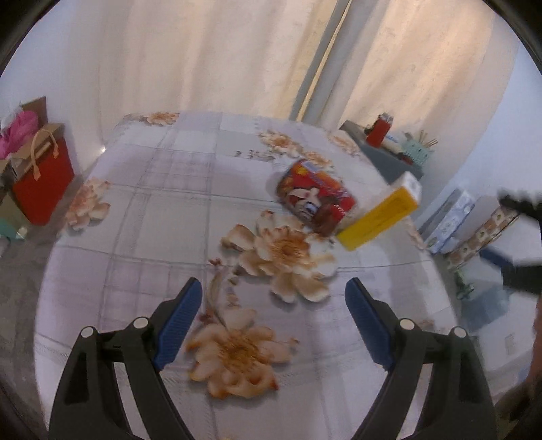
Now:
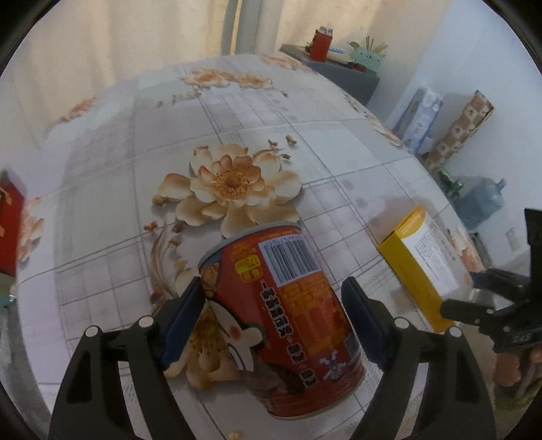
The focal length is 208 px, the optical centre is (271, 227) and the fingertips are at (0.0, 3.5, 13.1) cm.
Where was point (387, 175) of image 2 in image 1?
[404, 275]
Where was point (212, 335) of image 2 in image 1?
[241, 359]
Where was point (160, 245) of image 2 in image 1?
[219, 279]
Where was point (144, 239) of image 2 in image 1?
[207, 269]
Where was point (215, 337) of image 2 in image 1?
[243, 361]
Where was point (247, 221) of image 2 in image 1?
[291, 285]
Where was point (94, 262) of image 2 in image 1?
[155, 268]
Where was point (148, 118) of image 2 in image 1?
[226, 163]
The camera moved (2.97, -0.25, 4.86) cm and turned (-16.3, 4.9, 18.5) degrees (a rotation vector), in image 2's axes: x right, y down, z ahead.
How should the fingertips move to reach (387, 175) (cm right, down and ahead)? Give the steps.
Same point in image 1: (404, 275)
Lens distortion: too large to triangulate
Estimated depth ≈ 23.0 cm
Right of the camera ≈ 14.9 cm
Down from the camera ≈ -6.6 cm
Offset = (right, down, depth) - fingertips = (14.9, -6.6, 23.0) - (0.0, 3.5, 13.1) = (14.9, -10.1, 9.9) cm
Between the fingers? no
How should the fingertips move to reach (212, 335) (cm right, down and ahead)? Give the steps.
Same point in image 1: (241, 359)
Lens distortion: too large to triangulate
Estimated depth ≈ 12.0 cm
Right of the camera ≈ -3.9 cm
Down from the camera ≈ 7.1 cm
Offset = (right, down, depth) - fingertips = (-3.9, 7.1, 12.0) - (0.0, 3.5, 13.1) = (-3.9, 3.6, -1.1) cm
Between the fingers? no
